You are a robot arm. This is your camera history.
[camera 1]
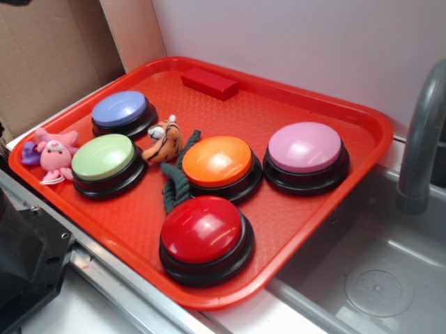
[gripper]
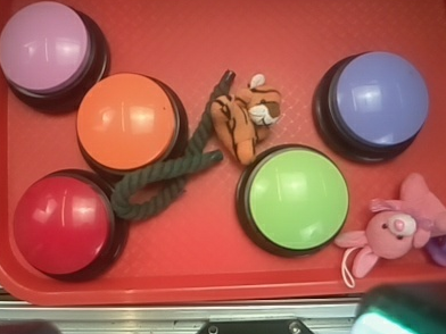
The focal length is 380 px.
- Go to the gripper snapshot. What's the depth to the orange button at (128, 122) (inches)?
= 10.7
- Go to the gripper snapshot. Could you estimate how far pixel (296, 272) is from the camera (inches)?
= 11.2
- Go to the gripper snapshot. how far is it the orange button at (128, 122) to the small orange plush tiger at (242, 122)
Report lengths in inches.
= 3.2
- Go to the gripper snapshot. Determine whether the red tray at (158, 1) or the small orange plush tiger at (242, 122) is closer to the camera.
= small orange plush tiger
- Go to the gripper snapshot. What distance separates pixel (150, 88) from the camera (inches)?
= 11.0
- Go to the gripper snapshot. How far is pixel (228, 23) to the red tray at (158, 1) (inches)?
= 2.4
